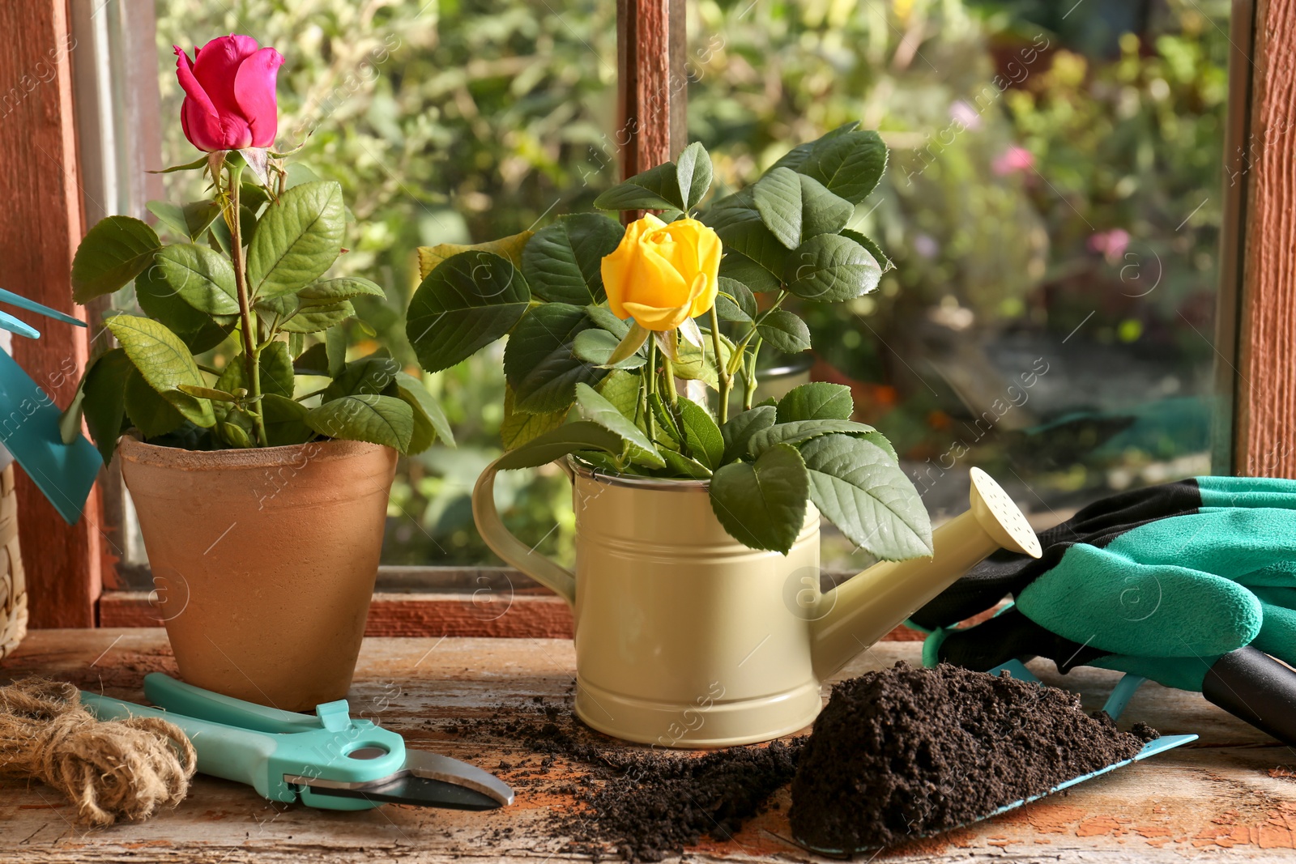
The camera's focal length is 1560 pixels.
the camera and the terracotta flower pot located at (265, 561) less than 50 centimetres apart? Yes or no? No
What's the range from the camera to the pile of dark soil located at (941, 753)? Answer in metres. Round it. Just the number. 0.68
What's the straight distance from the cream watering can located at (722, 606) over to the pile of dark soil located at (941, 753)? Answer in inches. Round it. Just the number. 5
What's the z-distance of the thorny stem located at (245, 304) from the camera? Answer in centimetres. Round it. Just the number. 76
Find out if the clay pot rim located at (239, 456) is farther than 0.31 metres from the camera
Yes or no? Yes
